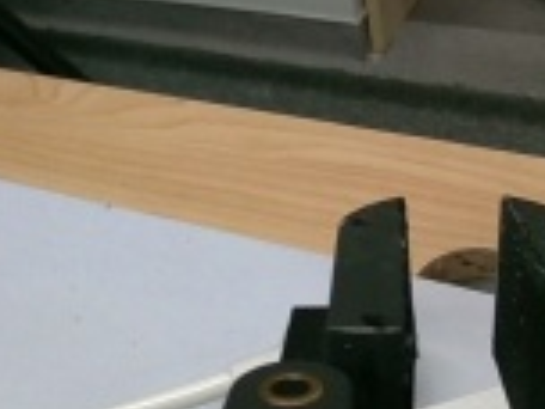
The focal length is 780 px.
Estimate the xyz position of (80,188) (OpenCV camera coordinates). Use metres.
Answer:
(-0.086, -0.007, 0.375)

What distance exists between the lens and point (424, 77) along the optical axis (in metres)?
1.451

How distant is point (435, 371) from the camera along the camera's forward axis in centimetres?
23.8

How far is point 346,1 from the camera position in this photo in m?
1.481

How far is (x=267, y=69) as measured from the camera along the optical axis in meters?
1.556

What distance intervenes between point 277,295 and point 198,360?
3.5 cm

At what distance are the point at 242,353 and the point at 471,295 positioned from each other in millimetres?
79

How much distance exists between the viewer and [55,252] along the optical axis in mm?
312

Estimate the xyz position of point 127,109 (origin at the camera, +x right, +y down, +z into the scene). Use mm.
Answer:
(-73, -49, 418)

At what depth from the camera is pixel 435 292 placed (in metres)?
0.260

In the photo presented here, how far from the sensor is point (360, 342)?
0.245ft

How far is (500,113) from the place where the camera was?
133.3cm

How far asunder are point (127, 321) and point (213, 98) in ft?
4.120

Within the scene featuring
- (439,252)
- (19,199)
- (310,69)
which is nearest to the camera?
(439,252)

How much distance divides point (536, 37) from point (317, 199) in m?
1.285

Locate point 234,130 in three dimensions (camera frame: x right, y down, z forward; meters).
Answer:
(-0.017, -0.036, 0.387)

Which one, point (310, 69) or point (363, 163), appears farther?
point (310, 69)

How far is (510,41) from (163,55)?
0.710 meters

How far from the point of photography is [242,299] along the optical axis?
0.277 metres

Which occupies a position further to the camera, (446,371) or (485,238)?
(485,238)

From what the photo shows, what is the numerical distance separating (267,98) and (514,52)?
19.00 inches

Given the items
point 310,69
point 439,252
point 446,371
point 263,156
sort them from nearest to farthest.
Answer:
point 446,371 → point 439,252 → point 263,156 → point 310,69
